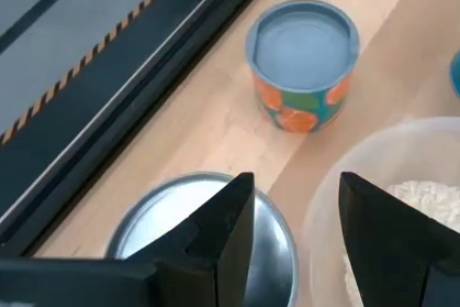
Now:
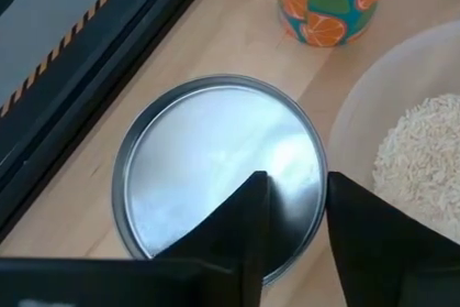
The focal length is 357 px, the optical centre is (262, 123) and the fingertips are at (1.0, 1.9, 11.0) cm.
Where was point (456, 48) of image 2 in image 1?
[414, 142]
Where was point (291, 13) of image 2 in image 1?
[268, 104]
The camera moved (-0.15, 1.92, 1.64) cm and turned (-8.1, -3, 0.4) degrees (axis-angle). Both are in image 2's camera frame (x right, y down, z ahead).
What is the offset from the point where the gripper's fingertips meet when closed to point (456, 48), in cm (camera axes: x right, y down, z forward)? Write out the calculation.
Match in image 1: (414, 142)
Lens distortion: small
Corrected for the turn = (414, 142) rotated by (8.1, 3, -0.4) degrees = (437, 90)
Parallax in y = 90 - 48 = 42 px
Pixels from centre = 90 - 123 = -33 px
Depth = (focal length × move down - pixels from centre × move ahead) / parallax = (357 × 1.92 - (-33) × 1.64) / 42 = (685.44 - (-54.12)) / 42 = 739.56 / 42 = 17.6 cm
Right of the camera = (x - centre x) × depth / focal length = (456 - 262) × 17.6 / 357 = 9.6 cm
Down from the camera = (y - centre y) × depth / focal length = (48 - 123) × 17.6 / 357 = -3.7 cm
From the fingertips = (right, down, depth) - fingertips = (9.6, -3.7, 17.6) - (1.0, 1.9, 11.0) = (8.6, -5.6, 6.6) cm
If I closed now, would that point be between the fingertips? no
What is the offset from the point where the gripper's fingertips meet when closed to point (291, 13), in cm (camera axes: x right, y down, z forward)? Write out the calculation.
Match in image 1: (268, 104)
Lens distortion: small
Corrected for the turn = (268, 104) rotated by (8.1, 3, -0.4) degrees = (287, 52)
Parallax in y = 52 - 13 = 39 px
Pixels from centre = 52 - 123 = -71 px
Depth = (focal length × move down - pixels from centre × move ahead) / parallax = (357 × 1.92 - (-71) × 1.64) / 39 = (685.44 - (-116.44)) / 39 = 801.88 / 39 = 20.6 cm
Right of the camera = (x - centre x) × depth / focal length = (291 - 262) × 20.6 / 357 = 1.7 cm
Down from the camera = (y - centre y) × depth / focal length = (13 - 123) × 20.6 / 357 = -6.3 cm
From the fingertips = (right, down, depth) - fingertips = (1.7, -6.3, 20.6) - (1.0, 1.9, 11.0) = (0.7, -8.2, 9.6) cm
If I closed now, would that point be between the fingertips? no
